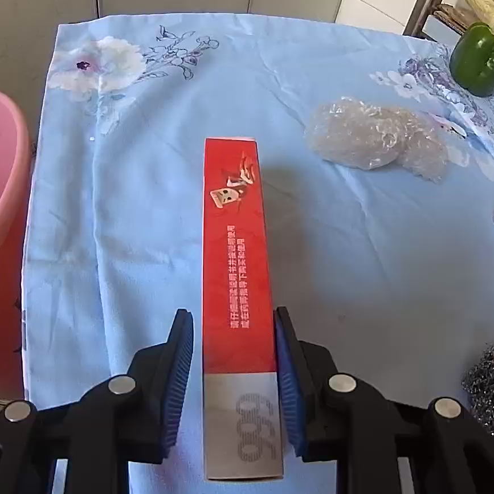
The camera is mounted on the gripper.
[request] What distance is the green pepper from the camera at? I need it in mm. Tell me briefly.
[reply] Depth: 284 millimetres.
[request] Any idea how wide the long red carton is? I need it in mm. Tell me briefly.
[reply] It's about 23 millimetres across.
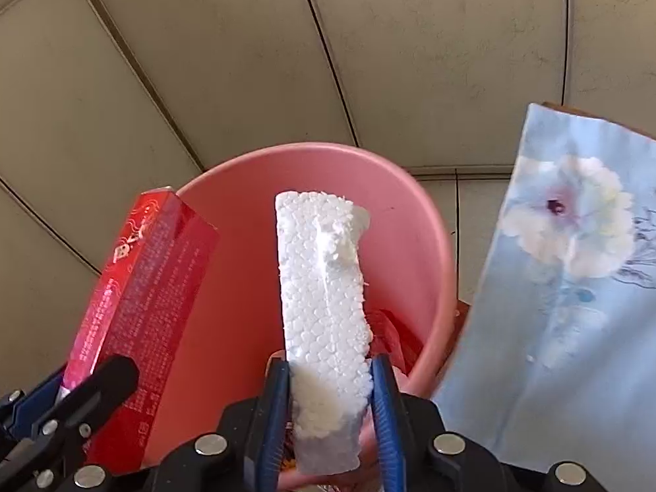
[request] What distance is the ragged white foam strip from the camera at? I need it in mm. Tell me briefly.
[reply] Depth: 144 millimetres.
[request] Any idea how wide the ragged white foam strip is? I need it in mm. Tell me briefly.
[reply] It's about 26 millimetres across.
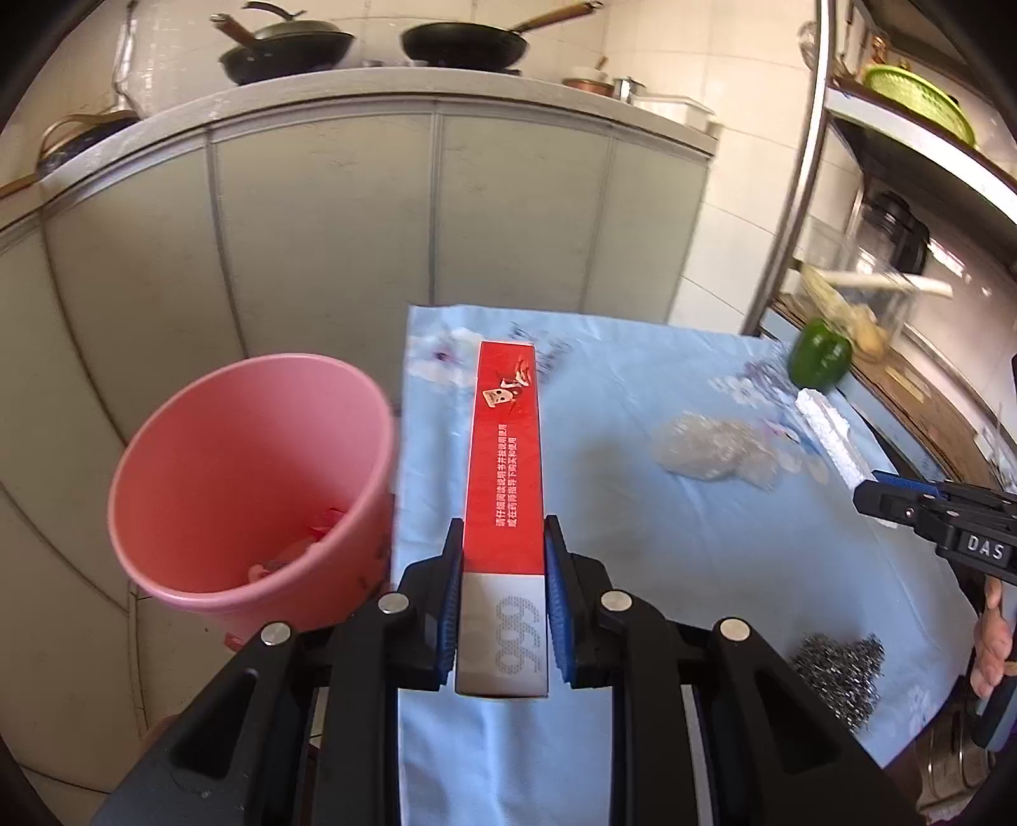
[request] What distance is the long red carton from the camera at? I need it in mm. Tell me briefly.
[reply] Depth: 96 millimetres.
